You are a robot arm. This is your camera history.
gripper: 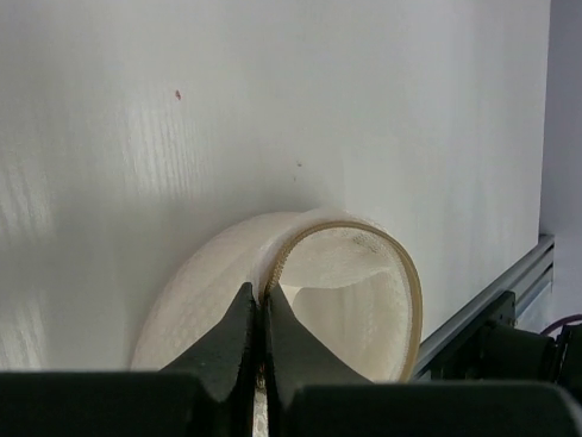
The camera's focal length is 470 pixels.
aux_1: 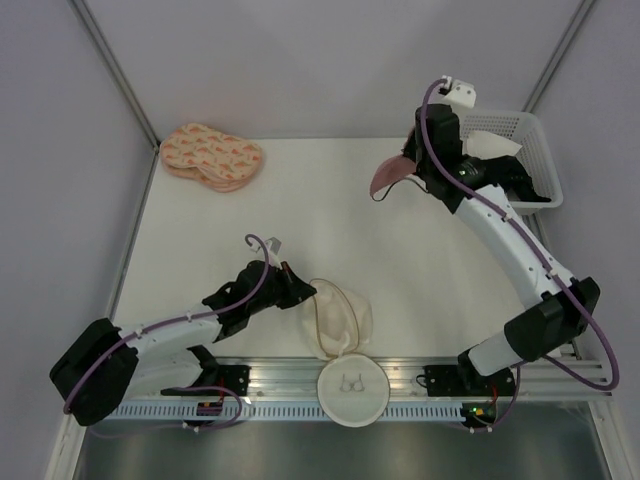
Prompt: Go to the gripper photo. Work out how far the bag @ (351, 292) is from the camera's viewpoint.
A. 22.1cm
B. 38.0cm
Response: A.

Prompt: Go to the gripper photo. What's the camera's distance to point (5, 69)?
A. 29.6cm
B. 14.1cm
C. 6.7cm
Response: B.

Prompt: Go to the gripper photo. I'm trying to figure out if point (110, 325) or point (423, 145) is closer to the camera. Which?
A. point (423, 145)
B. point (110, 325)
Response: B.

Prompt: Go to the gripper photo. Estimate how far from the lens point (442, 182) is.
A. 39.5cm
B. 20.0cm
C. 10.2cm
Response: A.

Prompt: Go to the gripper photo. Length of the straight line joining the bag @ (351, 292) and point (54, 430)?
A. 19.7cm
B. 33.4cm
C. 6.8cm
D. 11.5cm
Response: A.

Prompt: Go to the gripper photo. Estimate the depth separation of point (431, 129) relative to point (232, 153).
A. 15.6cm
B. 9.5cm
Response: A.

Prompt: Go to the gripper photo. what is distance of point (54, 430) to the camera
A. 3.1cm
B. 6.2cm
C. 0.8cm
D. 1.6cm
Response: A.

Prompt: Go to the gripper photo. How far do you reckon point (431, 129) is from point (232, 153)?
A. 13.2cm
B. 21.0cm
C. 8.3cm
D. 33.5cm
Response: B.

